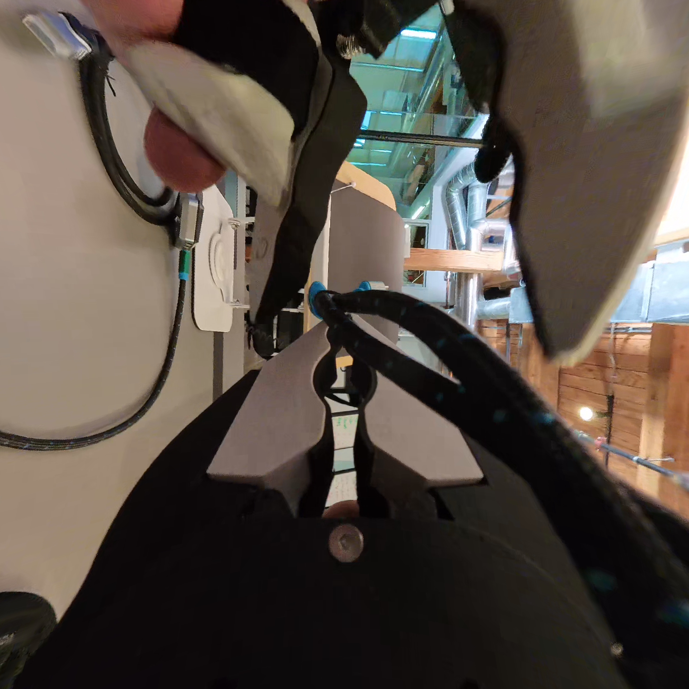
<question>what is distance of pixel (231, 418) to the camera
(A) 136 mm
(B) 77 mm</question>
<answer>B</answer>
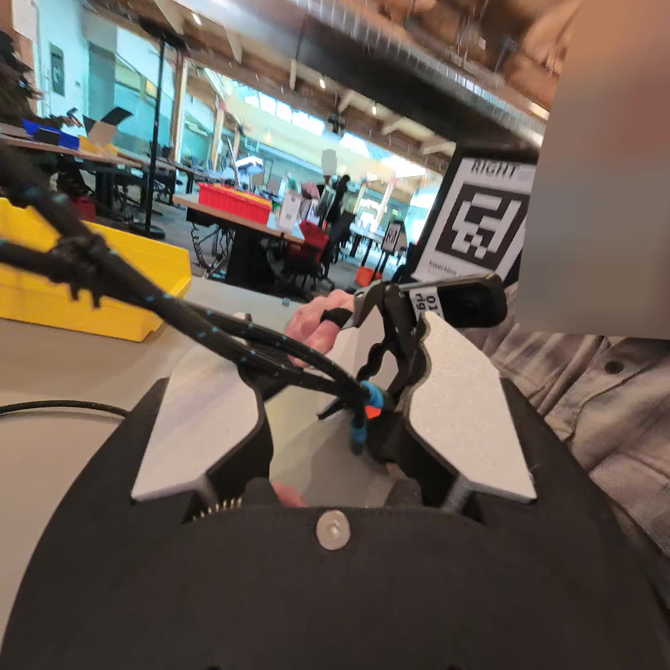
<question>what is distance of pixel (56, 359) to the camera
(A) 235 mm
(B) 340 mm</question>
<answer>B</answer>
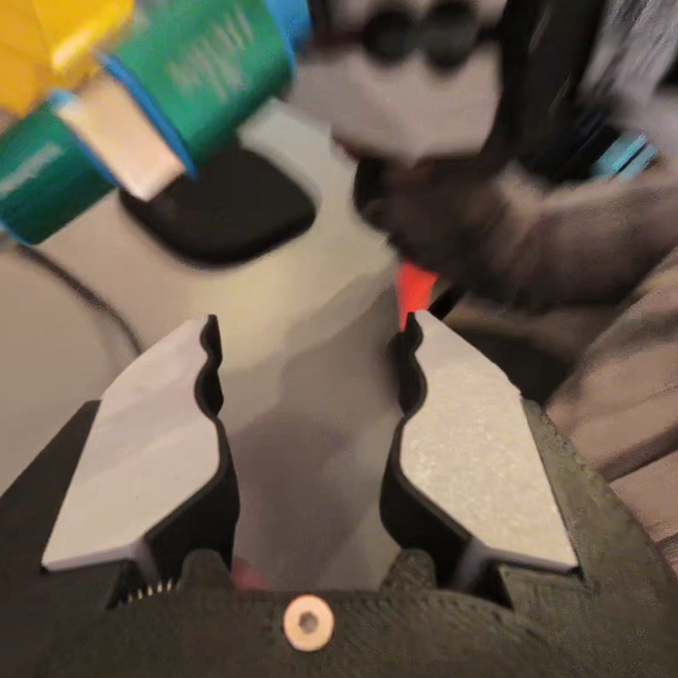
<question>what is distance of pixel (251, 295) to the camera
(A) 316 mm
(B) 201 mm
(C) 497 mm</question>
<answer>A</answer>
